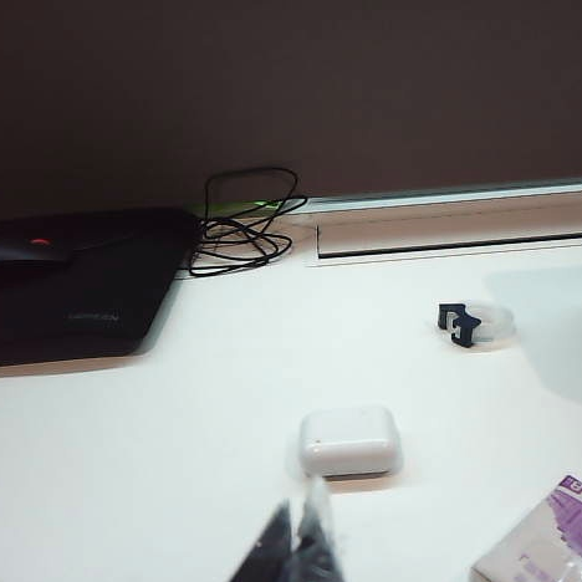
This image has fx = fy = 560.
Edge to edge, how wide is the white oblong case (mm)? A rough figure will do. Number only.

39

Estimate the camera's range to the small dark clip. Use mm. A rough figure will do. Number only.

414

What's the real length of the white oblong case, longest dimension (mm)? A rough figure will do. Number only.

55

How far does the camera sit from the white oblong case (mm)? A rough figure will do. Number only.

306

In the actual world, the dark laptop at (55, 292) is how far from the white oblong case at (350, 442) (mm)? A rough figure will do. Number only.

309

